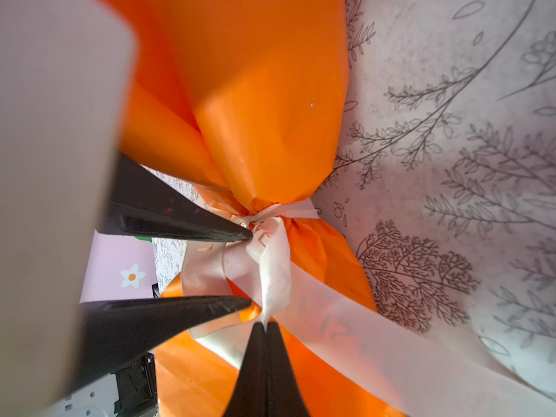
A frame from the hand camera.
Input: closer one? the spot at (190, 380) / the spot at (481, 93)
Output: The spot at (481, 93)
Input: Which object has the greater depth, the spot at (359, 78) or the spot at (114, 246)?
Output: The spot at (114, 246)
Input: From the camera, how far is the cream ribbon near (269, 230)?
Output: 110 mm
Input: So how far away from us is the spot at (268, 190) in this picture?
Output: 108 mm
